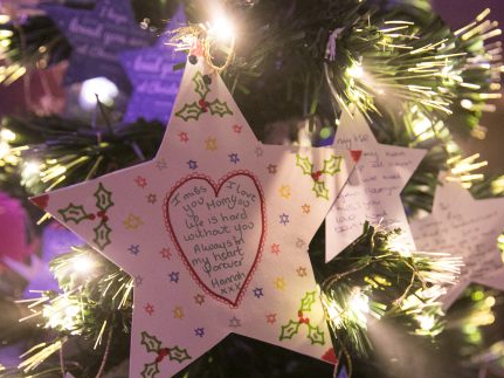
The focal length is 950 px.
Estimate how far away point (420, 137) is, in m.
0.429
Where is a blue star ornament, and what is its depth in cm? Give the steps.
Location: (153, 76)
Edges: (143, 117), (179, 9)
Apparent size = sqrt((179 - 143)^2 + (117 - 9)^2) = 114 px
Actual size: about 5.0 cm
Distance from the camera = focal length * actual size / apparent size = 950 * 5.0 / 114 = 41.7 cm
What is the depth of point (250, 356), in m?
0.448
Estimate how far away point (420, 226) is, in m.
0.441
